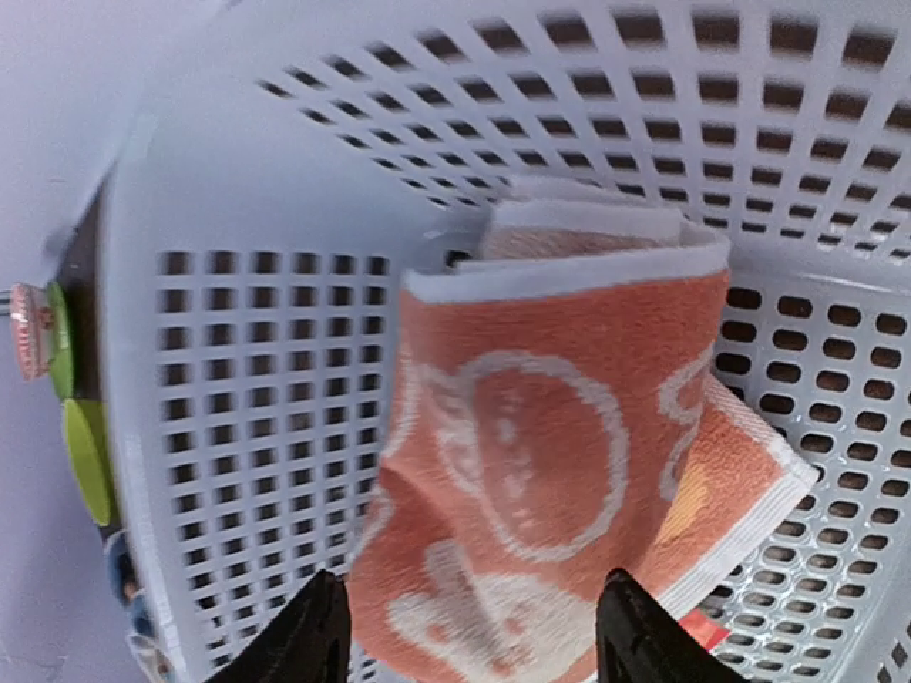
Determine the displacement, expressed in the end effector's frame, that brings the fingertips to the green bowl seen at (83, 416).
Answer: Left: 30.1 centimeters, down: 8.8 centimeters and forward: 18.3 centimeters.
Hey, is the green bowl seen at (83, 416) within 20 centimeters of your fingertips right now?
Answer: No.
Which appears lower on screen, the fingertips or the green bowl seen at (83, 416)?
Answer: The fingertips.
